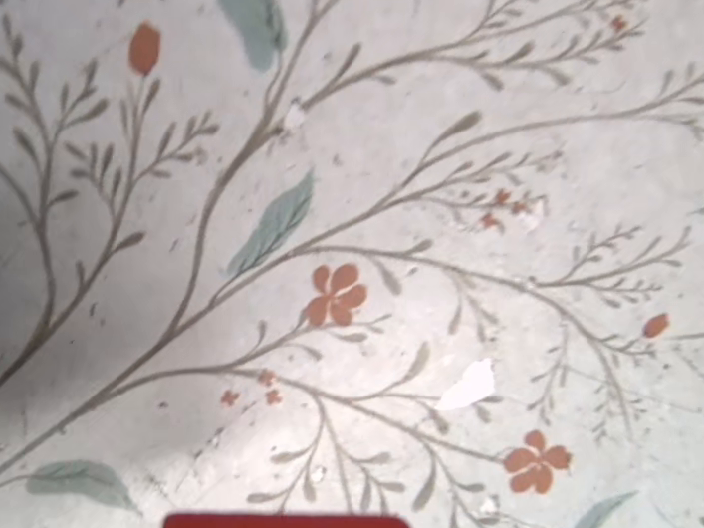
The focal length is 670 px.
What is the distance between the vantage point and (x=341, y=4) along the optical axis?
0.154 metres

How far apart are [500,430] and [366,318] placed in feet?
0.161

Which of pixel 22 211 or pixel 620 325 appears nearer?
pixel 22 211

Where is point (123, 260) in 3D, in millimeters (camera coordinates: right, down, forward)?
(-51, 0, 145)

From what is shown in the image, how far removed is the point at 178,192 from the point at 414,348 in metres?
0.068

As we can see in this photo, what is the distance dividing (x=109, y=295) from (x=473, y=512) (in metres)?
0.110

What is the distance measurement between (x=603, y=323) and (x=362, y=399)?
0.227 feet

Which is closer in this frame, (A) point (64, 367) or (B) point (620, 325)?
(A) point (64, 367)

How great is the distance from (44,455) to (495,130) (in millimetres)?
128

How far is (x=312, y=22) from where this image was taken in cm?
15.2

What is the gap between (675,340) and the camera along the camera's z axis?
0.197 metres

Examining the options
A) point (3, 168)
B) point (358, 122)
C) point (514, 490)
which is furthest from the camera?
point (514, 490)

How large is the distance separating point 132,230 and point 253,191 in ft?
0.092

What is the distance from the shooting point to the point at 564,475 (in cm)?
19.1

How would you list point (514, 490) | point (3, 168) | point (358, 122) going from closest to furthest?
point (3, 168)
point (358, 122)
point (514, 490)

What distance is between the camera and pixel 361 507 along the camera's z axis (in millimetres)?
172

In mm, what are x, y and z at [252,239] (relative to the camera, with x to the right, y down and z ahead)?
(-24, -5, 154)

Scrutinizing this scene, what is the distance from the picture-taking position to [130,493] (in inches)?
5.98

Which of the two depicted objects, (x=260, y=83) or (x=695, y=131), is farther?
(x=695, y=131)

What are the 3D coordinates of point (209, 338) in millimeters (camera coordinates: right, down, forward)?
(-34, 16, 153)

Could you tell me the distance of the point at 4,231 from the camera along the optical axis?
5.36 inches

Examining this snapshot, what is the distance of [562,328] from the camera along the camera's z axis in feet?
0.604

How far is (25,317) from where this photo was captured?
14.0cm
